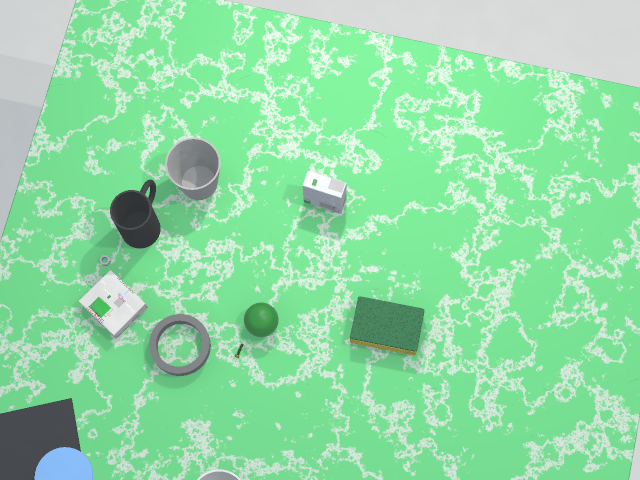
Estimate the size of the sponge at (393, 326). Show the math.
Physical size: about 10.8 cm
Opposite edges: (354, 319), (420, 332)
Size in the image = sqrt((420 - 354)^2 + (332 - 319)^2) = 67 px
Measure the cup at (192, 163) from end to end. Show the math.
Physical size: about 9.8 cm
Opposite edges: (174, 145), (216, 187)
Size in the image = sqrt((216 - 174)^2 + (187 - 145)^2) = 59 px
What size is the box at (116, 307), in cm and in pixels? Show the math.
Physical size: about 8.8 cm
Opposite edges: (94, 285), (131, 322)
Size in the image = sqrt((131 - 94)^2 + (322 - 285)^2) = 52 px
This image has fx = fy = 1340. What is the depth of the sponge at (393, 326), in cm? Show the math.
Depth = focal length * physical size / size in the image = 1340 * 10.8 / 67 = 216.0 cm
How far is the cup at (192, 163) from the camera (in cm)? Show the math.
Depth = focal length * physical size / size in the image = 1340 * 9.8 / 59 = 222.6 cm
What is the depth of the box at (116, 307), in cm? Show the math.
Depth = focal length * physical size / size in the image = 1340 * 8.8 / 52 = 226.8 cm
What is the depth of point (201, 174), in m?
2.274
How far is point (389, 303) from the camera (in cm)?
217.2
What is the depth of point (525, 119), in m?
2.297
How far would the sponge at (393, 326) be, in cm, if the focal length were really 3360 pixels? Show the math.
Depth = focal length * physical size / size in the image = 3360 * 10.8 / 67 = 541.6 cm
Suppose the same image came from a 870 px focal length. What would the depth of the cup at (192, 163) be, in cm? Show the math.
Depth = focal length * physical size / size in the image = 870 * 9.8 / 59 = 144.5 cm
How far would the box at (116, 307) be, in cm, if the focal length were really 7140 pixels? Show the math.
Depth = focal length * physical size / size in the image = 7140 * 8.8 / 52 = 1208.3 cm
